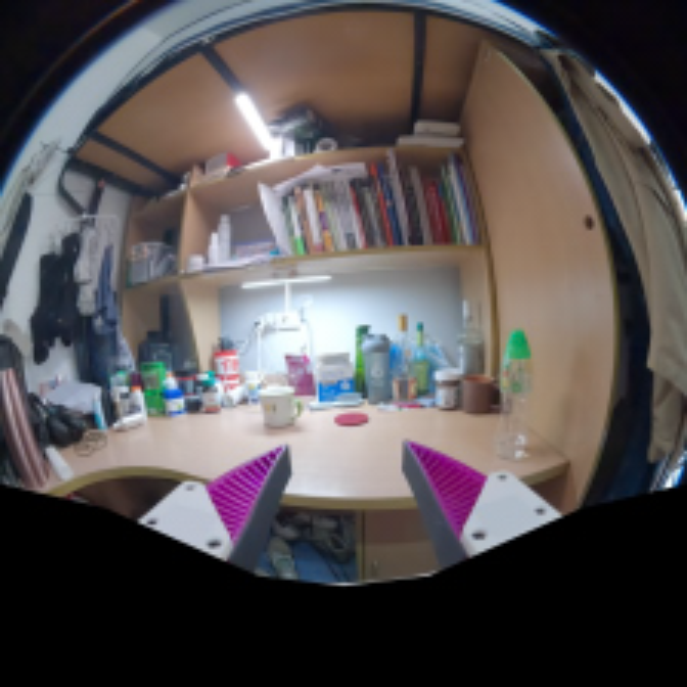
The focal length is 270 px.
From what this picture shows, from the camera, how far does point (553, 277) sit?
385mm

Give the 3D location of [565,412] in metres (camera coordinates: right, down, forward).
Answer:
(0.416, 0.132, 0.355)

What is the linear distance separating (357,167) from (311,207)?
0.19 m

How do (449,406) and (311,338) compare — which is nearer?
(449,406)

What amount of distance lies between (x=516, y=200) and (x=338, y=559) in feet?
4.74

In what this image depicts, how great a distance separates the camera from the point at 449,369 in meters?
0.75

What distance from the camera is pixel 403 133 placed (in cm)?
73.0

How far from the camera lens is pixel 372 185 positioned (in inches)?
28.75

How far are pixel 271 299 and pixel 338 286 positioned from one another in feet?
0.99

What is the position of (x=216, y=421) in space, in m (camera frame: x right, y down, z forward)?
(-0.369, 0.230, 0.692)

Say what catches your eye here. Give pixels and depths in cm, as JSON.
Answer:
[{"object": "wooden side panel", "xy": [553, 277], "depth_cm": 38.5}, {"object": "green cap", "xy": [516, 345], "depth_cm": 38.4}, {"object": "curved wooden desk", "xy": [338, 461], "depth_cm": 47.2}, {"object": "white cup", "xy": [280, 406], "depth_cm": 65.9}]

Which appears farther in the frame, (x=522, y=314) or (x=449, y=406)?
(x=449, y=406)

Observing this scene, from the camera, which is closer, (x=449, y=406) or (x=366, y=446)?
(x=366, y=446)

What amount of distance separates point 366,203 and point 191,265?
597mm

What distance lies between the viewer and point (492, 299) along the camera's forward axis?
0.68 metres

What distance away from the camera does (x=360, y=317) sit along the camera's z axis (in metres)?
1.11

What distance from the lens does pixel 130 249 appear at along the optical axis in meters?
0.81

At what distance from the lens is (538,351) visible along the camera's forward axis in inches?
18.57
